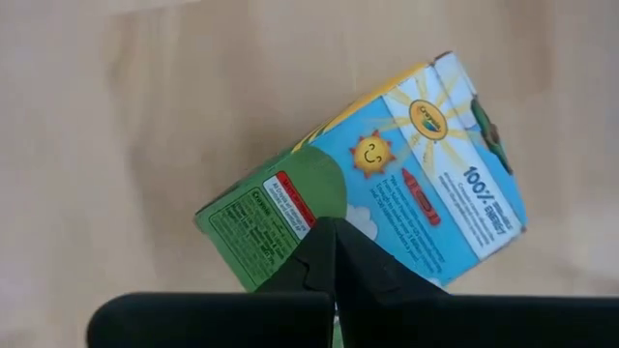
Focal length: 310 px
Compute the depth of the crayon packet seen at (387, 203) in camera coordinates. 11.1 centimeters.
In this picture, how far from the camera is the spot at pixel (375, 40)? 12.3 centimeters.
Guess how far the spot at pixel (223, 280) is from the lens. 12.7 centimeters.
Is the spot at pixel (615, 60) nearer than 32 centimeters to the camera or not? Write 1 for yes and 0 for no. 1
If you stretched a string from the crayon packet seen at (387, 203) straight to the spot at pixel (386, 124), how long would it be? 2.8 centimeters.
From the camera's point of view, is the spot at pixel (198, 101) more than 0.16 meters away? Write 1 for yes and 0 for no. 0
